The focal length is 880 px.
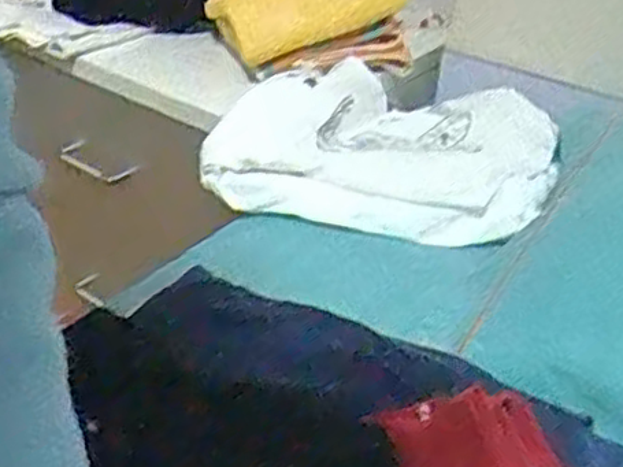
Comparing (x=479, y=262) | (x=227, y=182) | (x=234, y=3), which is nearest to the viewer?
(x=479, y=262)

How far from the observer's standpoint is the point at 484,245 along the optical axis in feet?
2.34

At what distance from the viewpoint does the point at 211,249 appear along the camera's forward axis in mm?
756

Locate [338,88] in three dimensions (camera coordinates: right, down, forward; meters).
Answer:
(0.028, -0.150, 0.911)

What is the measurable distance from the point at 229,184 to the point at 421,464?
41.4 centimetres

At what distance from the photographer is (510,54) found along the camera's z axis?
3.332 ft

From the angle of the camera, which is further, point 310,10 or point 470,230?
point 310,10

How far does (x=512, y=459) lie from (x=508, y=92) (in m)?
0.57

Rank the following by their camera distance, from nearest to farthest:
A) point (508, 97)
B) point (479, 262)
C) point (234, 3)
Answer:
point (479, 262)
point (508, 97)
point (234, 3)

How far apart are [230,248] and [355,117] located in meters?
0.23

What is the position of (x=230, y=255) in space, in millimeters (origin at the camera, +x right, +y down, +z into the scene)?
(-69, 19, 749)

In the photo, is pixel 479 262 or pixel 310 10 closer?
pixel 479 262

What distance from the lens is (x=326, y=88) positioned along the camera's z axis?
0.91 metres

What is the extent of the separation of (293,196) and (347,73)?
203 mm

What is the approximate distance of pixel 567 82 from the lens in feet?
3.06

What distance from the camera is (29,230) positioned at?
264mm

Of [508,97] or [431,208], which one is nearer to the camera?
[431,208]

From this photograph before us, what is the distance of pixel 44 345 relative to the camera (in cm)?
25.8

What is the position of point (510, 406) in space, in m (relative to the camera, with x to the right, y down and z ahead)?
(0.097, 0.084, 0.428)

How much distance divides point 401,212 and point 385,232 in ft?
0.09

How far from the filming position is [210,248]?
2.481ft

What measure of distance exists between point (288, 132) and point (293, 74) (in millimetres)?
66

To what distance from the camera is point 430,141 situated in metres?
0.89
